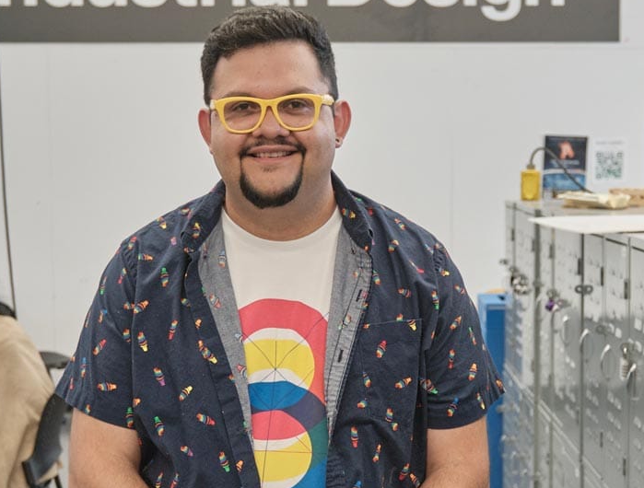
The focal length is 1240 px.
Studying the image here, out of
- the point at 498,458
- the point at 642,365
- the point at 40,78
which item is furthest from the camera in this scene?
the point at 40,78

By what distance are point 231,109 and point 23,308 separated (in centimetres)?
596

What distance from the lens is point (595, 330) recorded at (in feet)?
11.0

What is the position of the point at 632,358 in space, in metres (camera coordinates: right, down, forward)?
(0.74, 0.27, 2.90)

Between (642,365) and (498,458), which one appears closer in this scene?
(642,365)

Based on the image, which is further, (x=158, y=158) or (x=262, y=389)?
(x=158, y=158)

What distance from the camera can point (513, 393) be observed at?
4.96 m

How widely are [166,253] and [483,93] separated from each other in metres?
5.85

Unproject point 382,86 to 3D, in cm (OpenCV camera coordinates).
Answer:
(36, -93, 736)

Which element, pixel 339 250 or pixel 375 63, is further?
pixel 375 63

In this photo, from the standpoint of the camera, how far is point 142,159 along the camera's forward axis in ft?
24.4

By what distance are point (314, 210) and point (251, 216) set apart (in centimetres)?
9

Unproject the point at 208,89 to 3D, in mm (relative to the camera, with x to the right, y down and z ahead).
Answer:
(-162, -221, 1791)

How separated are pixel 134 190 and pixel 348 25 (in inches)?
63.0

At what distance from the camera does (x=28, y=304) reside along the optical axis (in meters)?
7.42

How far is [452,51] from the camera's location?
24.2 feet

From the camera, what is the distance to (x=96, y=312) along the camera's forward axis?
5.79 feet

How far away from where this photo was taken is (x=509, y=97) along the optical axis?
7404 millimetres

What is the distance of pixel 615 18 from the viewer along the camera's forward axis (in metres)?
7.36

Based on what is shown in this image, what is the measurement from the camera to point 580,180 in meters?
7.05

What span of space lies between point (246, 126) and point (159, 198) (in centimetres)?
579

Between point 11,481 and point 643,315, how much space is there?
8.37 ft

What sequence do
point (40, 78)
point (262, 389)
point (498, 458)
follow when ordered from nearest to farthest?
point (262, 389) < point (498, 458) < point (40, 78)
